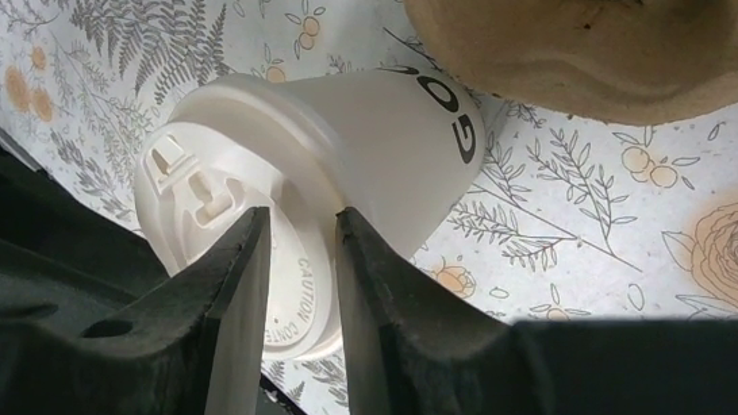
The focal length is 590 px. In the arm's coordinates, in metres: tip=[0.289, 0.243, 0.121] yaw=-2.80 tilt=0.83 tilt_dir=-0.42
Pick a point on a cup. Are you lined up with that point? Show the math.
Cup: at (306, 148)
Going straight down, the gripper lands at: (372, 174)
Error right in the picture ≈ -0.005 m
Error up in the picture ≈ 0.015 m
Picture right, in the arm's axes = (cos(yaw), sin(yaw)) = (cos(-2.80), sin(-2.80)) = (-0.942, -0.335)
Picture up, in the arm's axes = (-sin(yaw), cos(yaw)) = (0.335, -0.942)
Move = error right × picture right + error up × picture up = -0.005 × (-0.942, -0.335) + 0.015 × (0.335, -0.942) = (0.010, -0.012) m
Goal = tip + move = (0.289, 0.243) + (0.010, -0.012) = (0.299, 0.231) m
Length of the move = √(0.010² + (-0.012)²) = 0.016 m
Lined up (within 0.02 m)? 0.016 < 0.02, so yes
